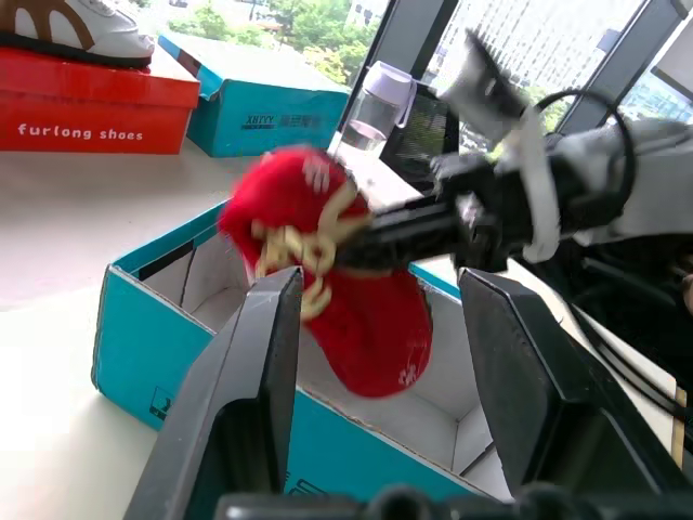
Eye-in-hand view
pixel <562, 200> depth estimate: 8.9 inches.
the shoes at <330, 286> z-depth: 7.9 inches.
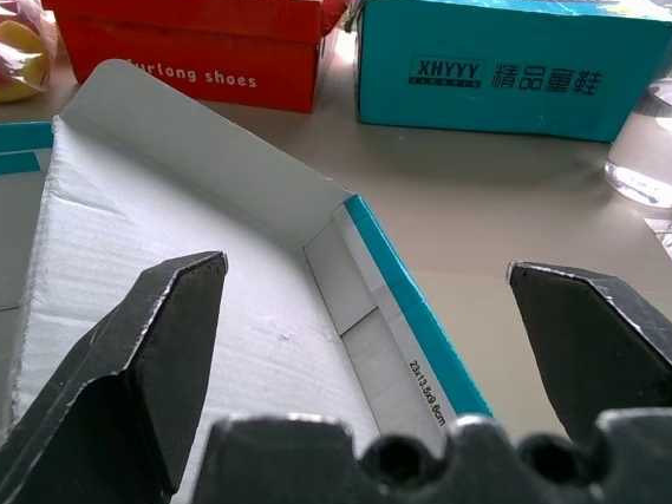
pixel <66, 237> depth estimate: 4.6 inches.
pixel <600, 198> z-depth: 12.9 inches.
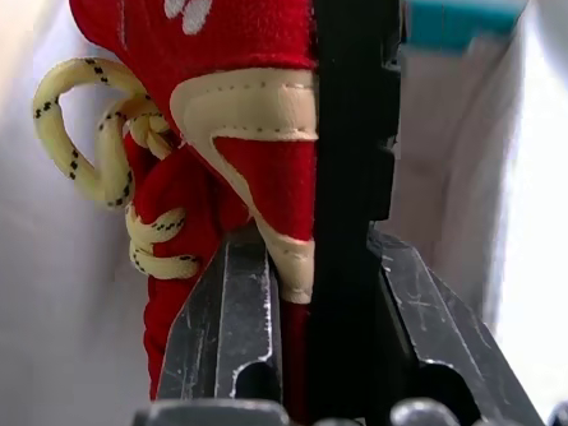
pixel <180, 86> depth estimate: 2.8 inches.
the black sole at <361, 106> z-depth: 2.6 inches.
